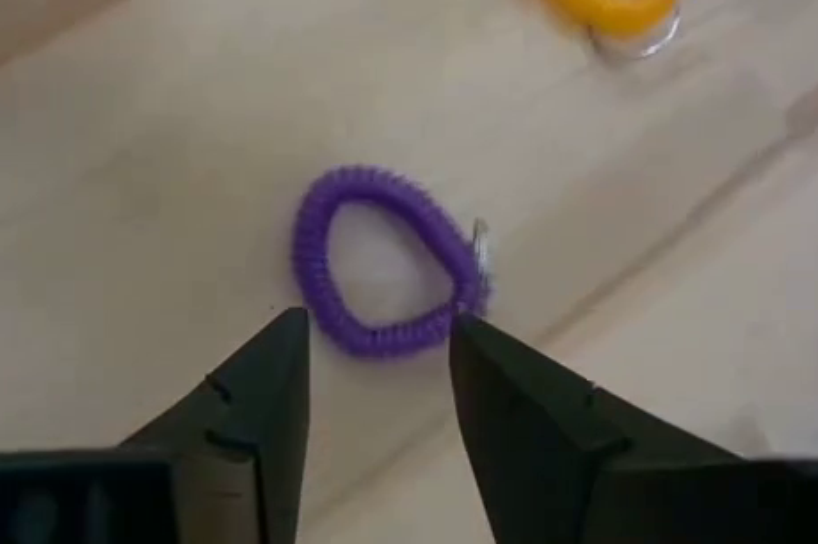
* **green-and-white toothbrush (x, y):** No green-and-white toothbrush in view.
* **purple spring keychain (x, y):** <383, 281>
